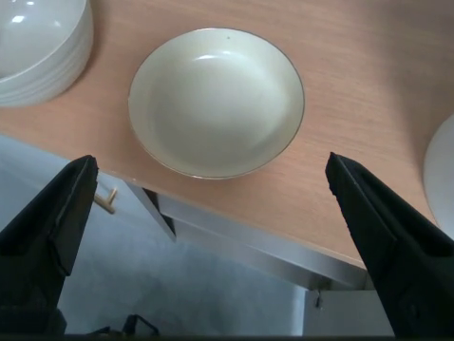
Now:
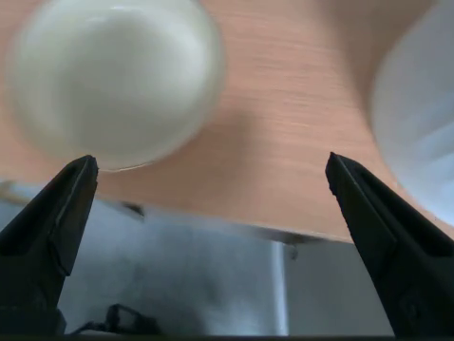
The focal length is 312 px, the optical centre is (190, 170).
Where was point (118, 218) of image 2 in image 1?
[149, 234]
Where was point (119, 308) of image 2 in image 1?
[138, 319]
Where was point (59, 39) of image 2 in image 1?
[168, 69]
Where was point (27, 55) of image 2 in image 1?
[144, 77]
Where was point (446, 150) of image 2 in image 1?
out of view
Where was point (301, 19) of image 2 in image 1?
[370, 82]
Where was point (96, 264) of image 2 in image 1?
[121, 273]
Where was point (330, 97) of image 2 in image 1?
[388, 150]
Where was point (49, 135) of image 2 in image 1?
[151, 142]
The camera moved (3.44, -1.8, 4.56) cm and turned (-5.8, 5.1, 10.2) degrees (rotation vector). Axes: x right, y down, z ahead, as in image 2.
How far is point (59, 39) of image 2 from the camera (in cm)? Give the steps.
In image 1: (168, 69)
Lens distortion: small
With the camera's turn undone = (168, 69) rotated by (5.8, -5.1, -10.2) degrees = (117, 40)
Parallax in x = 117 - 59 = 58 px
Pixels from centre = 117 - 190 = -73 px
Depth = (focal length · move right - pixels from centre · move ahead) / parallax = (312 · 3.44 - (-73) · 4.56) / 58 = (1073.28 - (-332.88)) / 58 = 1406.16 / 58 = 24.2 cm
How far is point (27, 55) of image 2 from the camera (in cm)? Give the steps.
In image 1: (144, 77)
Lens distortion: small
With the camera's turn undone = (144, 77) rotated by (5.8, -5.1, -10.2) degrees = (93, 52)
Parallax in x = 93 - 27 = 66 px
Pixels from centre = 93 - 190 = -97 px
Depth = (focal length · move right - pixels from centre · move ahead) / parallax = (312 · 3.44 - (-97) · 4.56) / 66 = (1073.28 - (-442.32)) / 66 = 1515.6 / 66 = 23.0 cm
